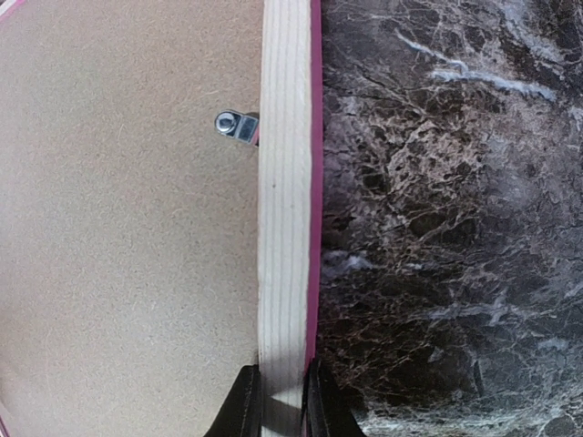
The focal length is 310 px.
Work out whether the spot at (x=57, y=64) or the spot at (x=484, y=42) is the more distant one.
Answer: The spot at (x=57, y=64).
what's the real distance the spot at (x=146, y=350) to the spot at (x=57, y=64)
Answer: Approximately 14.1 centimeters.
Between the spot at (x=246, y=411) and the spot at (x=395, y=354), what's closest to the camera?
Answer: The spot at (x=246, y=411).
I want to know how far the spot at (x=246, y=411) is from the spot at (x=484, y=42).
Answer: Approximately 13.2 centimeters.
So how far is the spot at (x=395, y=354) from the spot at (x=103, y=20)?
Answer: Approximately 18.3 centimeters.
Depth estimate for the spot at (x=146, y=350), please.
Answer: Approximately 10.8 centimeters.
